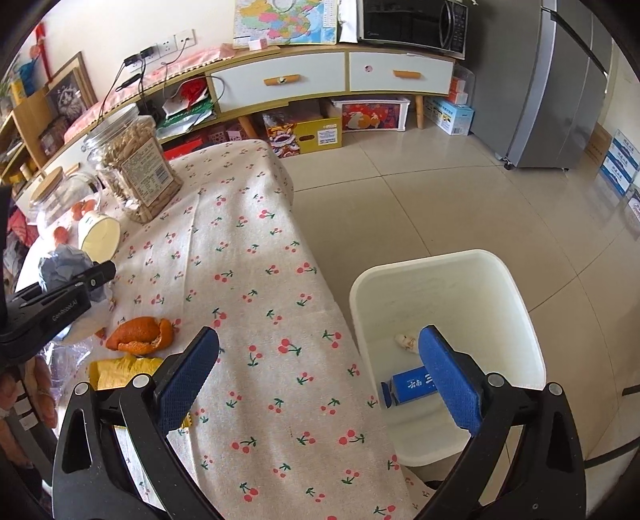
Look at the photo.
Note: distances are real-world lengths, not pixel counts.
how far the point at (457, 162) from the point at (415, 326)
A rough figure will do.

The point at (457, 162) and the point at (415, 326) are 76 cm apart.

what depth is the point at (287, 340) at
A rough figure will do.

The z-distance from the camera to the point at (287, 340) is 19 cm.

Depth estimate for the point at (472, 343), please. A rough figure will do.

The point at (472, 343) has a depth from the camera of 34 cm.

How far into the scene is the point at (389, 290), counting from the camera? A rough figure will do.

From the viewpoint of this photo, the point at (389, 290) is 31 cm away.

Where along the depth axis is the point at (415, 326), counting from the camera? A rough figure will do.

Measured from the camera, the point at (415, 326) is 44 cm away.

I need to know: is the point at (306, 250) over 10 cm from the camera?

yep

